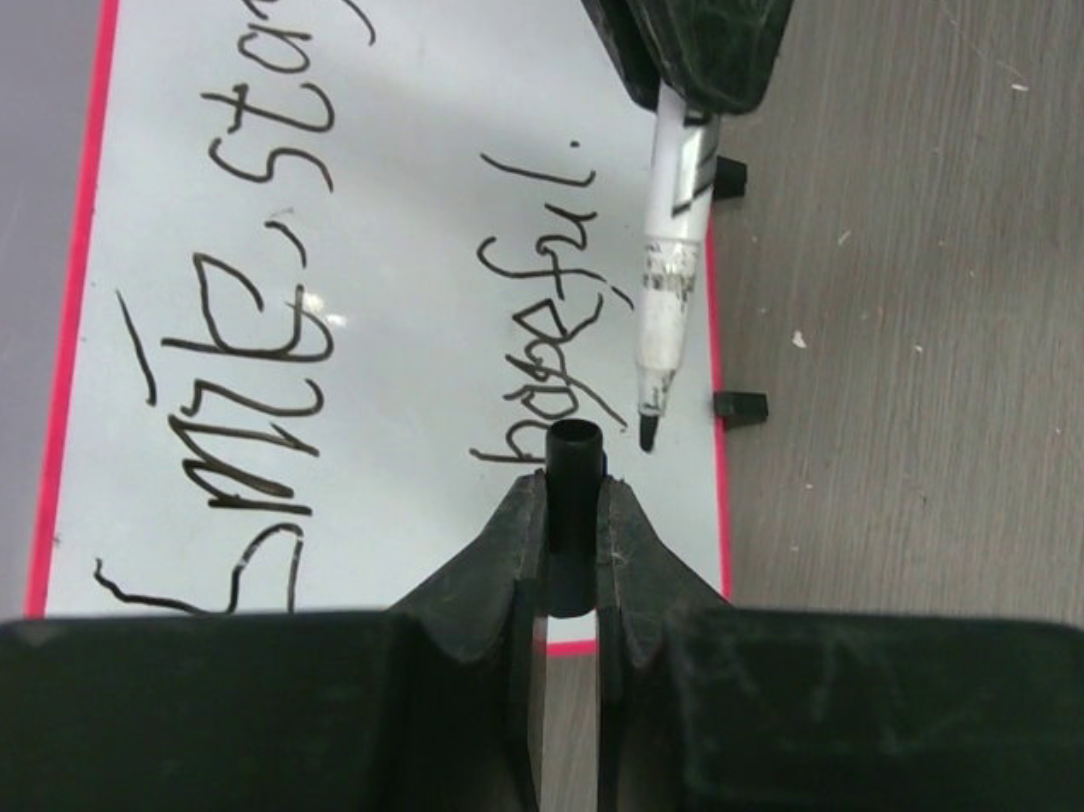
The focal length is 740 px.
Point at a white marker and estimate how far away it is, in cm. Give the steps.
Location: (688, 130)
Opposite edges: (658, 424), (688, 112)
Apparent span = sqrt((688 - 658)**2 + (424 - 112)**2) = 313 px
Real span ~ 4.9 cm
Distance = focal length * real span / apparent span = 740 * 4.9 / 313 = 11.6 cm
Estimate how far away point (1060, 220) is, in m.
0.388
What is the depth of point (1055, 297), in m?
0.382
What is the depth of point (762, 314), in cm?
42.9
